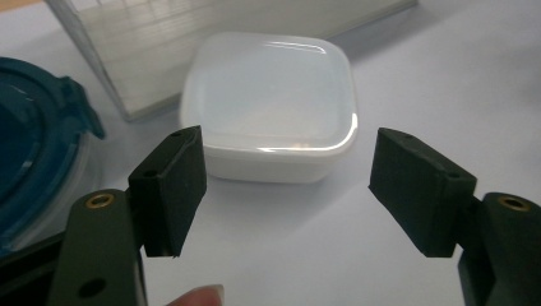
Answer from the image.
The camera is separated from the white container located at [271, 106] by 193 mm.
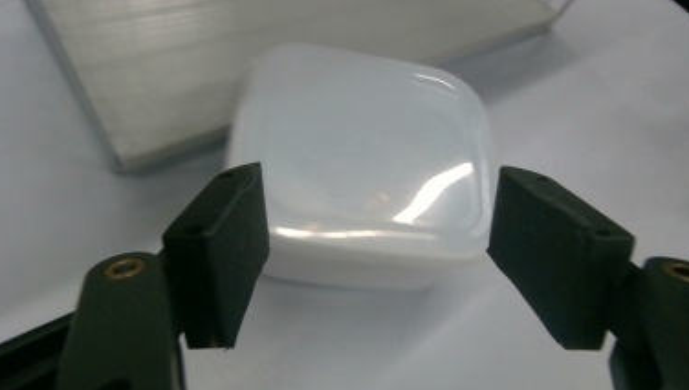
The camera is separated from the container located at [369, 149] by 178 mm.
